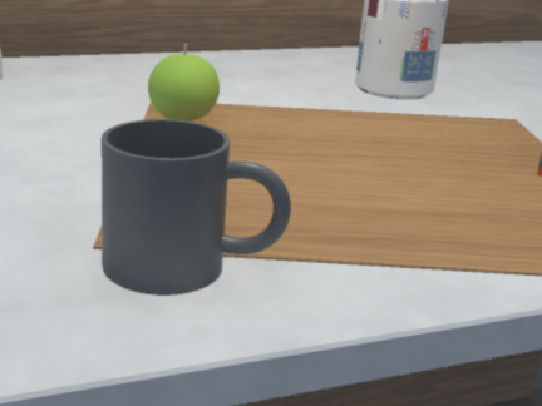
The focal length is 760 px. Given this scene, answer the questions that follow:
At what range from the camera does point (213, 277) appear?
431mm

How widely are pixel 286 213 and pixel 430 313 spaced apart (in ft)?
0.313

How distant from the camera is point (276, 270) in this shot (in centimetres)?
45.7

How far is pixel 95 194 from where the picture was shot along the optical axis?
538 mm

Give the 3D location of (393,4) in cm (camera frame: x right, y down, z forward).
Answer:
(12.7, -20.8, 80.1)

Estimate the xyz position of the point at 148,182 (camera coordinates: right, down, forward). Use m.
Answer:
(-0.063, -0.011, 0.387)

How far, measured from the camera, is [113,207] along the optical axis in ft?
1.324

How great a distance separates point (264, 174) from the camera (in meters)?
0.412

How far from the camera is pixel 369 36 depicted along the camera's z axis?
0.831m

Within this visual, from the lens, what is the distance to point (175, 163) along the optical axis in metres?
0.385

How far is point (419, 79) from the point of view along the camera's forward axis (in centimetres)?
83.3

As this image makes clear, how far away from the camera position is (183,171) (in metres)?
0.388

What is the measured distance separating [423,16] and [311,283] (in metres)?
0.453

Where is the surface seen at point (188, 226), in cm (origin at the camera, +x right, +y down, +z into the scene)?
(-4.4, 1.2, 40.2)
